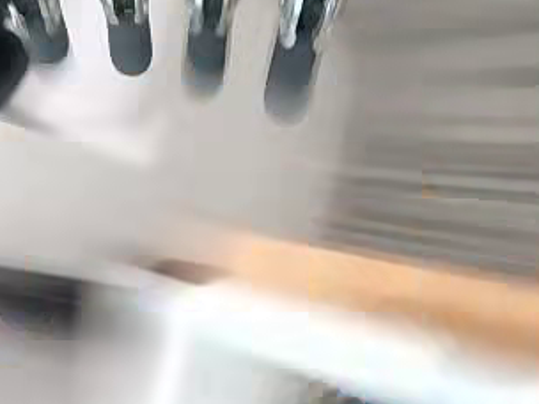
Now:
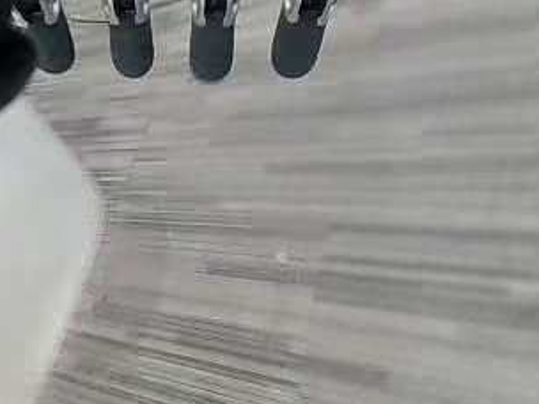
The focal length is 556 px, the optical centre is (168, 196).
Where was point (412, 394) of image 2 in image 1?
out of view
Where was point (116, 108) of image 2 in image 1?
out of view
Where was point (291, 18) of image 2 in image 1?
on the gripper
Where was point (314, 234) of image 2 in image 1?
out of view
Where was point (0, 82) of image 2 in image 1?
on the gripper
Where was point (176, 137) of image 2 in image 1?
out of view
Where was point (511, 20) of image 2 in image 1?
out of view
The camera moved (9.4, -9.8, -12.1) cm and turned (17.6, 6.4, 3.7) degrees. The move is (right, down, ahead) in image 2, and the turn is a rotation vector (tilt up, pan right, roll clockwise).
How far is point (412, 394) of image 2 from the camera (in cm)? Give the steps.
In image 1: out of view, so can't triangulate
Estimated depth ≈ 64.5 cm
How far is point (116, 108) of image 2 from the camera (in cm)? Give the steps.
In image 1: out of view, so can't triangulate
Estimated depth ≈ 124.5 cm
